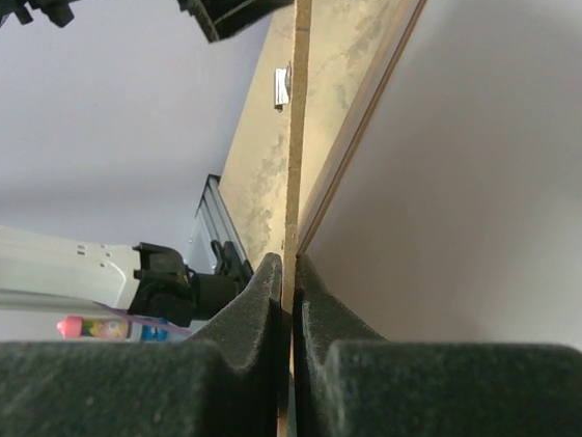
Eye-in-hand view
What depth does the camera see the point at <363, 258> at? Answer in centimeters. 39.1 cm
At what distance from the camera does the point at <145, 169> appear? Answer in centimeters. 78.5 cm
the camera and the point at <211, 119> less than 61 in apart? yes
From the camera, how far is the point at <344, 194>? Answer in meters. 0.433 m
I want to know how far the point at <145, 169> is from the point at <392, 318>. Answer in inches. 22.5 in
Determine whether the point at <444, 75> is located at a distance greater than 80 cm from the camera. no
